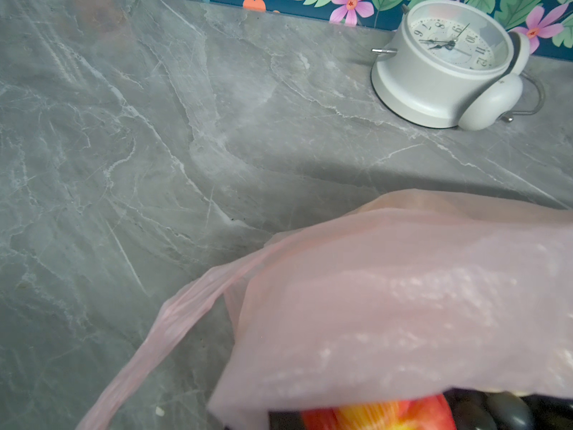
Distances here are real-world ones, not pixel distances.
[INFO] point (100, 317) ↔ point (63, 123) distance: 17.3cm
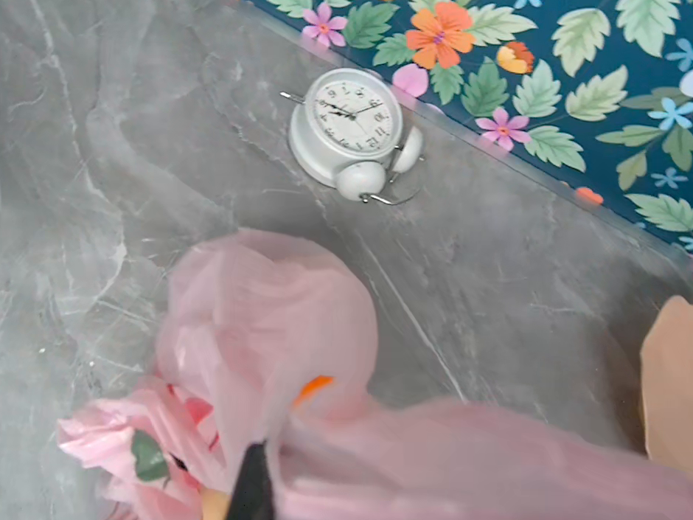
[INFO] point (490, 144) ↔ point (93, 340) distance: 48.9cm
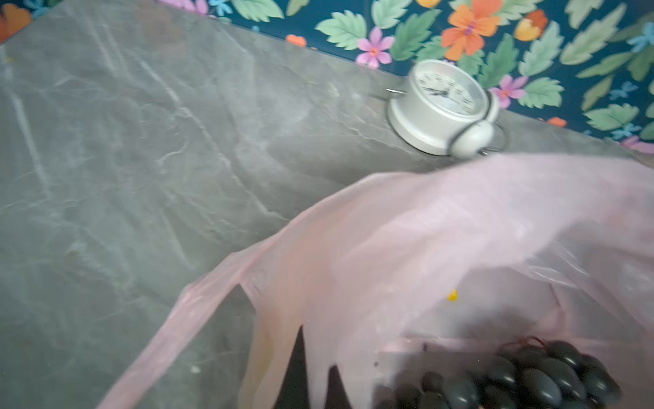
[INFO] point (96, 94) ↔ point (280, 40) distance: 24.7cm
